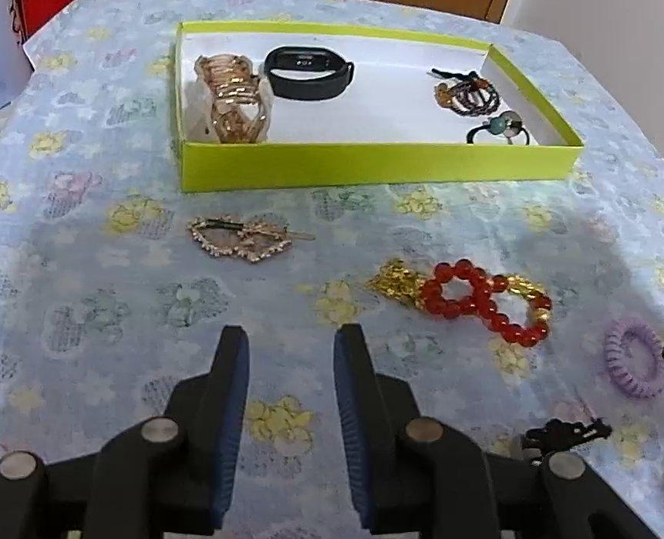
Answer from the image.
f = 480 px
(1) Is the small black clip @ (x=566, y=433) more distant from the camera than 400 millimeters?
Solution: no
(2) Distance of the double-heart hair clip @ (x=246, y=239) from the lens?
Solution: 232 millimeters
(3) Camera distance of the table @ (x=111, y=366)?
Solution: 177 millimeters
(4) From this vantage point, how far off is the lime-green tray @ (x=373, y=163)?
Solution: 261 millimeters
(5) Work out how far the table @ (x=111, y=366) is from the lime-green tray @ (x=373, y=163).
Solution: 173 millimeters
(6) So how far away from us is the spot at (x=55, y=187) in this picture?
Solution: 226 millimeters
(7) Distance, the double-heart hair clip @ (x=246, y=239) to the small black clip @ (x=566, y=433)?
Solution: 179 millimeters
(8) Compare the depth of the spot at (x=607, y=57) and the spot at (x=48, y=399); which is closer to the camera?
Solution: the spot at (x=48, y=399)
